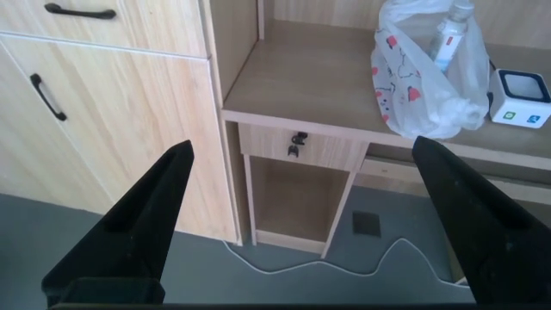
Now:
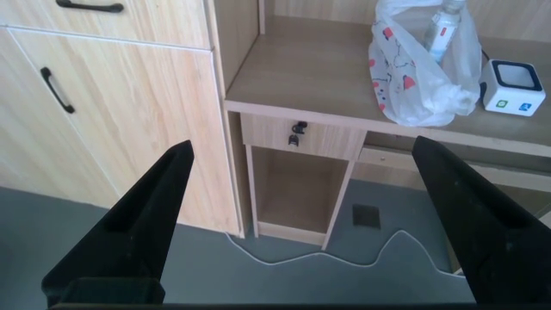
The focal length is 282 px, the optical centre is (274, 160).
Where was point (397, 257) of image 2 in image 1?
[397, 266]
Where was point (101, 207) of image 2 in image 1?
[95, 213]
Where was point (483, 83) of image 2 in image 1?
[490, 94]
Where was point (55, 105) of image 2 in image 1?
[46, 112]
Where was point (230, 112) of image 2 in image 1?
[227, 122]
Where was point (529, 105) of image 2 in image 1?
[538, 117]
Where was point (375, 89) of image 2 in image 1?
[378, 99]
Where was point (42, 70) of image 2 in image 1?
[32, 76]
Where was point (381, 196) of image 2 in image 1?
[382, 203]
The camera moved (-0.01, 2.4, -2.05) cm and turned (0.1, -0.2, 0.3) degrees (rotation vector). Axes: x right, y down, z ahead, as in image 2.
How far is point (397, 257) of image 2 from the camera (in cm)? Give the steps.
Same point in image 1: (397, 266)
Lens distortion: small
Corrected for the turn = (397, 266) rotated by (-0.1, 0.2, -0.3) degrees = (399, 266)
Parallax in y = 266 - 257 = 9 px, too small to triangulate
Estimated depth ≈ 99.9 cm
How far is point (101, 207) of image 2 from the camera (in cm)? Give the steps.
Same point in image 1: (95, 213)
Lens distortion: small
Corrected for the turn = (95, 213) rotated by (-0.1, 0.2, -0.3) degrees = (97, 214)
Parallax in y = 214 - 207 = 7 px, too small to triangulate
Estimated depth ≈ 102.3 cm
